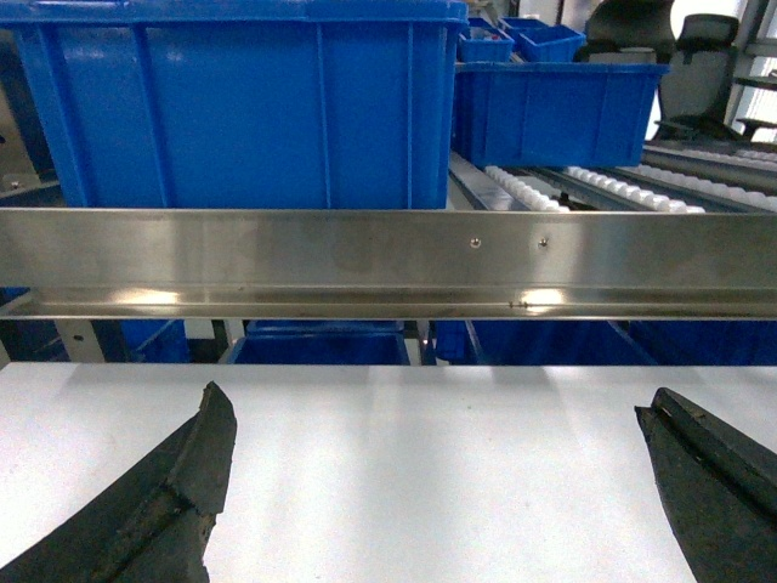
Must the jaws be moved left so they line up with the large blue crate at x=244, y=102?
Yes.
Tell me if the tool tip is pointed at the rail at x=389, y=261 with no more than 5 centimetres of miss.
No.
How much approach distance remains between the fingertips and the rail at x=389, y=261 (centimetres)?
30.1 centimetres.
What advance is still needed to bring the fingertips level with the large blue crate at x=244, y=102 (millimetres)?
325 millimetres.
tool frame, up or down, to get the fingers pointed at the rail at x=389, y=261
Down.
